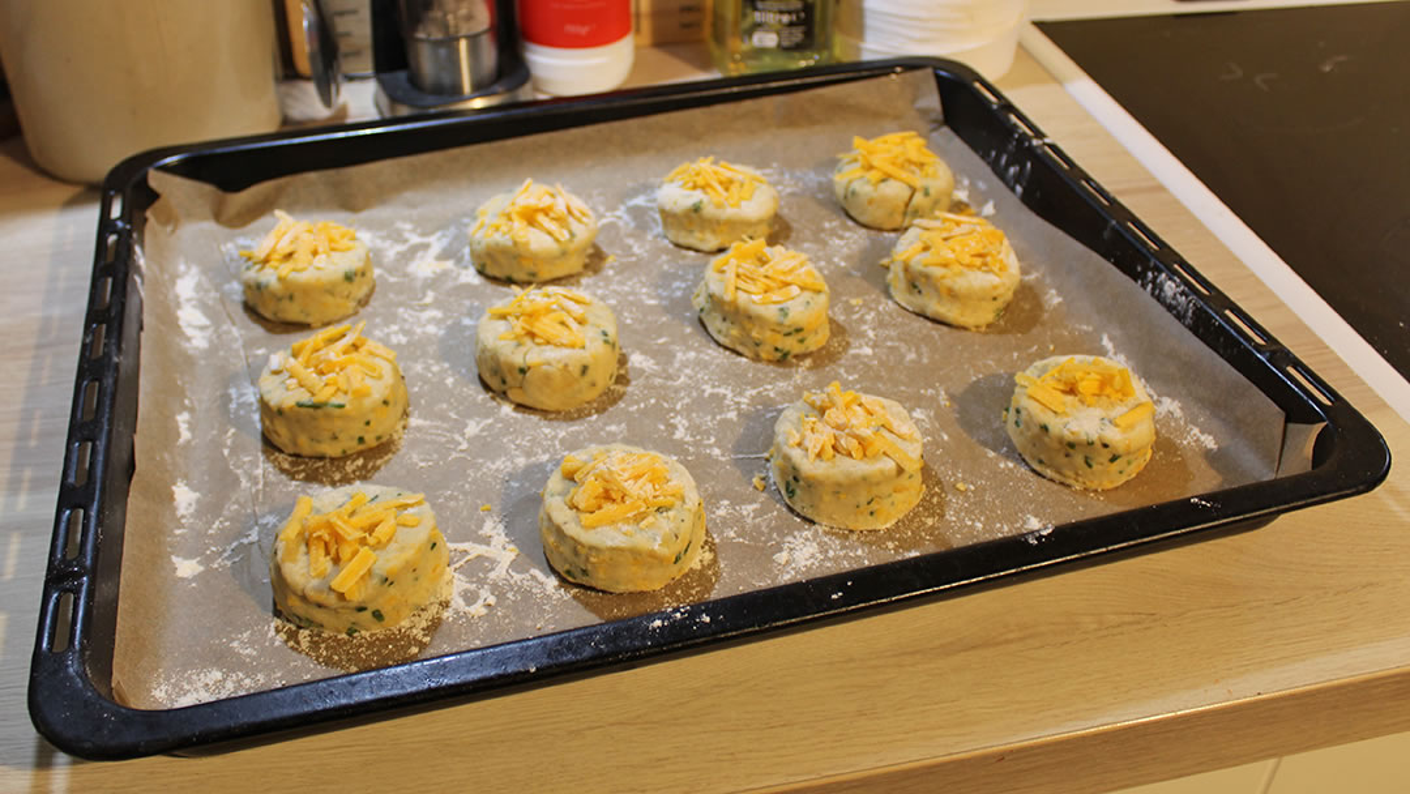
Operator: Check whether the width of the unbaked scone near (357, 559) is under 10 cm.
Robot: yes
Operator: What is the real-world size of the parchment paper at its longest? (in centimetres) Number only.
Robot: 41.4
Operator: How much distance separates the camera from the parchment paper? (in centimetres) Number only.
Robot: 63.5
